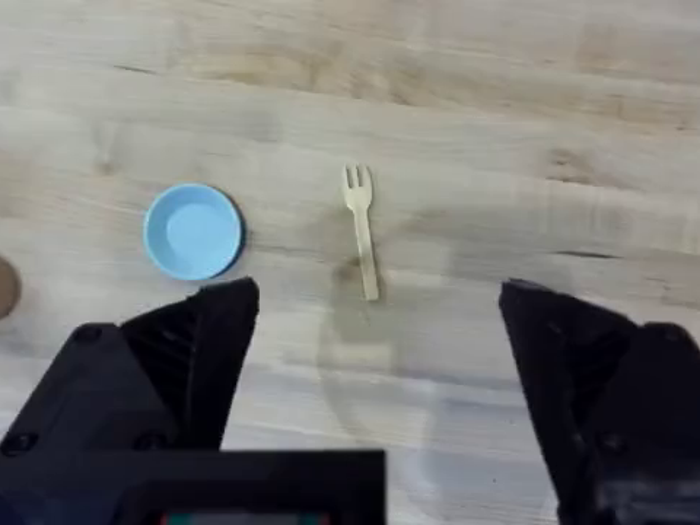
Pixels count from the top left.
Estimate how far from the lens the wooden fork at (362,232) is. Give it in mm.
Around 438 mm.
In this picture, how far from the camera is the light blue plate at (194,232)? Give it in mm.
That's 444 mm.
How far from the camera would you say the spot at (610,177) is? Give it in mm.
Estimated at 432 mm.
Along the viewing direction, how far away is the spot at (617,242)? Give it in mm.
Roughly 433 mm from the viewpoint.
I'd like the distance from the camera to the spot at (43,57). Give it in mm.
450 mm.
Range to the spot at (231,111)? Give it in mm.
444 mm from the camera.
I'd like the distance from the camera to the spot at (570,215). Give it in mm.
About 434 mm from the camera.
